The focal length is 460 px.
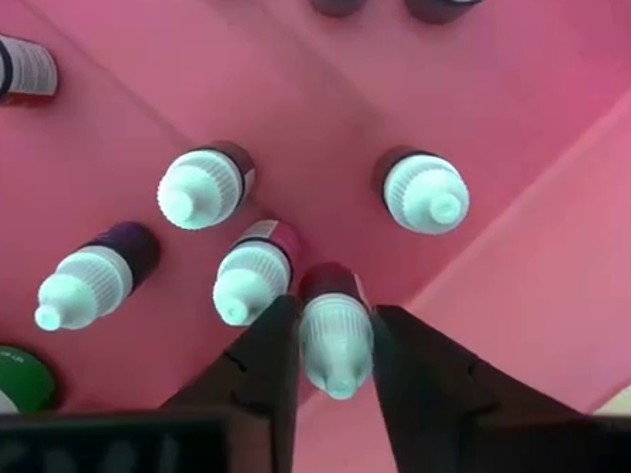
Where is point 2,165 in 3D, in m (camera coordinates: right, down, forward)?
(-0.097, -0.022, 0.136)

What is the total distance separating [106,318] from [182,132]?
0.068m

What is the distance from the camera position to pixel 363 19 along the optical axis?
0.415 feet

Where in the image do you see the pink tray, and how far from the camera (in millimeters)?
[549,263], 145 millimeters

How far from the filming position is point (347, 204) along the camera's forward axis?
140mm

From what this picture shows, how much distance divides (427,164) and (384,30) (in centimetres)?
4.9

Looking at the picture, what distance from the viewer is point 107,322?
0.492ft

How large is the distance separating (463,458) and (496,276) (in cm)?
9.1

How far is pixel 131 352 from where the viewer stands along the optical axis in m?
0.153

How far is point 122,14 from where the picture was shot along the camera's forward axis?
0.412 feet

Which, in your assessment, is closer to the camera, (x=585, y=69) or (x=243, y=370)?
(x=243, y=370)

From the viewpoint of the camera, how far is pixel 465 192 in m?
0.095

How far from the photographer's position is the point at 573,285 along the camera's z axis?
14.7 cm

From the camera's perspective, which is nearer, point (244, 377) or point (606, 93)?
point (244, 377)

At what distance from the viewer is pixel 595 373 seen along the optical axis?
155 millimetres

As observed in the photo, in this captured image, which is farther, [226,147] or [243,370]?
[226,147]

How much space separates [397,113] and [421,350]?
77 mm

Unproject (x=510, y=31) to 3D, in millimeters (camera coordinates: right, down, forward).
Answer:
(54, -56, 127)
